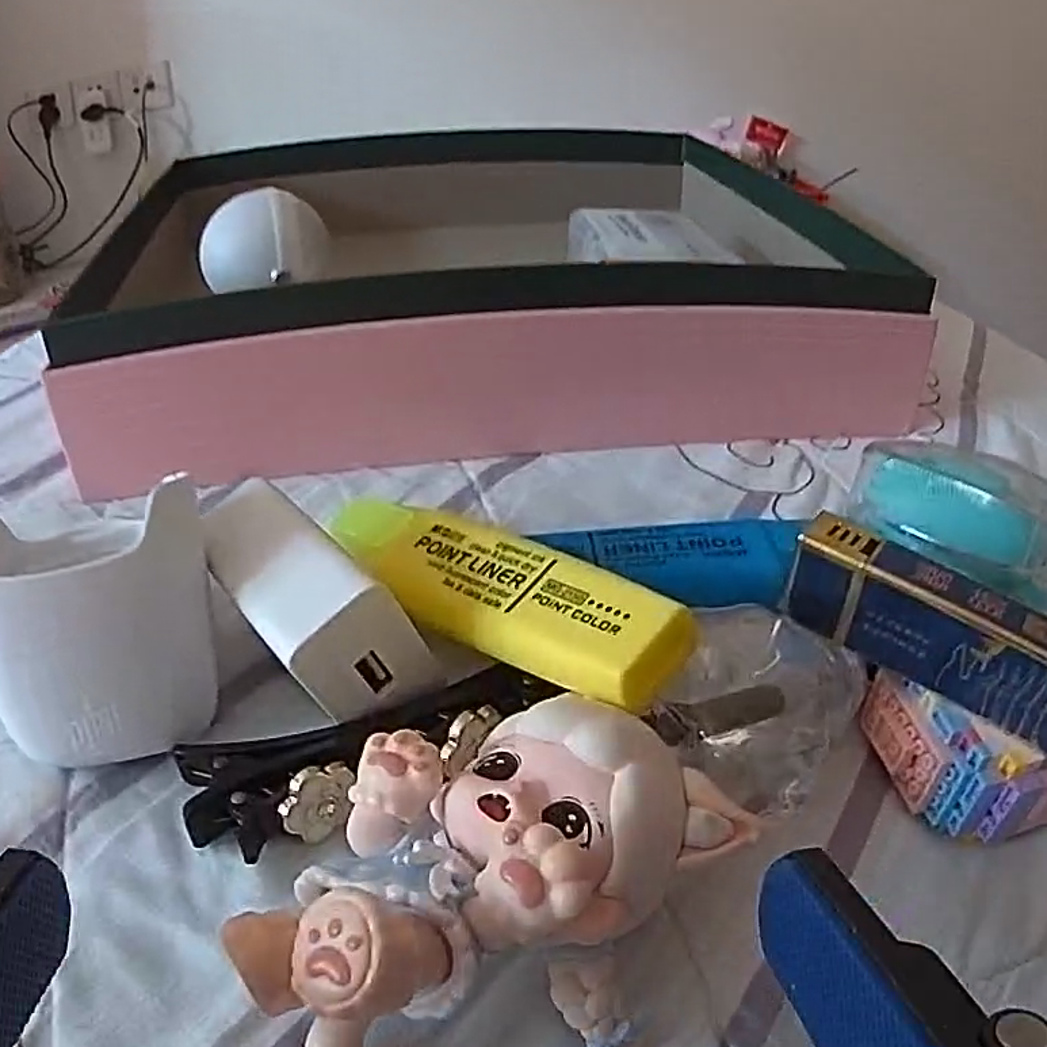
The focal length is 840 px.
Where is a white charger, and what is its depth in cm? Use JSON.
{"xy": [320, 631], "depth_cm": 14.7}
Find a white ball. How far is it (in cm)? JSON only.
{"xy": [258, 239], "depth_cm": 23.7}
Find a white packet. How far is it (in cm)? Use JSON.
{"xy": [646, 239], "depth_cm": 30.2}
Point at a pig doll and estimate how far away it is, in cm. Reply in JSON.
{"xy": [505, 845], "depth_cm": 10.8}
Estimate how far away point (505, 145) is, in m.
0.39
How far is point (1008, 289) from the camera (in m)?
1.44
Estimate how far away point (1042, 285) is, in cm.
142.8
